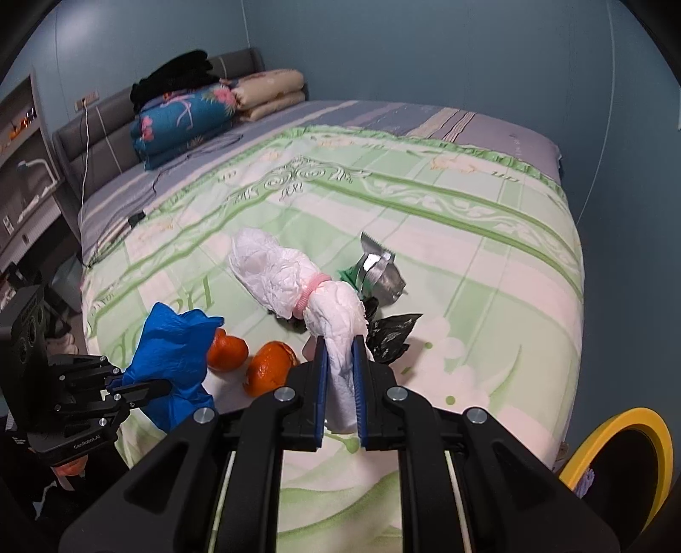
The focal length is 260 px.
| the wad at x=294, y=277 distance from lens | 5.2 in |
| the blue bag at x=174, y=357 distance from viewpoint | 6.4 in |
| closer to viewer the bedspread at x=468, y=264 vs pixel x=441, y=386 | Pixel x=441, y=386 |
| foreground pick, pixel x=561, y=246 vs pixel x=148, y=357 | Pixel x=148, y=357 |
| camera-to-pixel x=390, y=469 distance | 6.6 in |
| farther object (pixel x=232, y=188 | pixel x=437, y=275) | Pixel x=232, y=188 |
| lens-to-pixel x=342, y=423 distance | 4.0 in |
